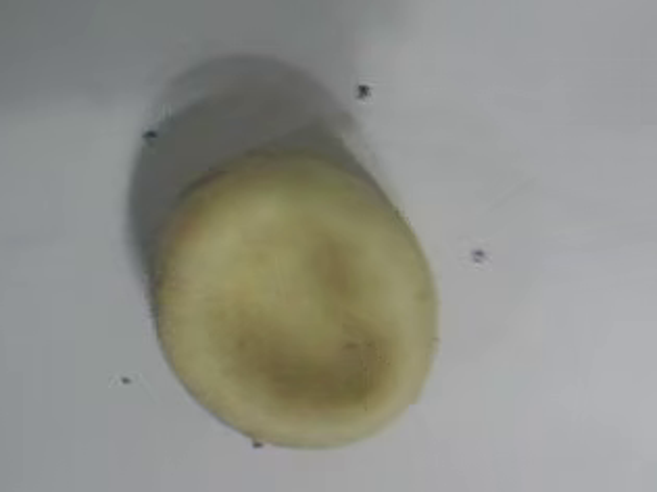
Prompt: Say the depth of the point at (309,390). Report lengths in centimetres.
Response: I'd say 21.0 cm.

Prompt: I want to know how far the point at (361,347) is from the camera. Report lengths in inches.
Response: Its depth is about 8.1 in.

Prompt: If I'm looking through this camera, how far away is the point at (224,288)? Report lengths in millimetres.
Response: Around 204 mm.

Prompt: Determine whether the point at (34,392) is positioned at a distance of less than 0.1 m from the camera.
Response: no

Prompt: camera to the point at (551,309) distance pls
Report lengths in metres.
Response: About 0.236 m from the camera.

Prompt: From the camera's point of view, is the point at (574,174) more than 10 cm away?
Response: yes

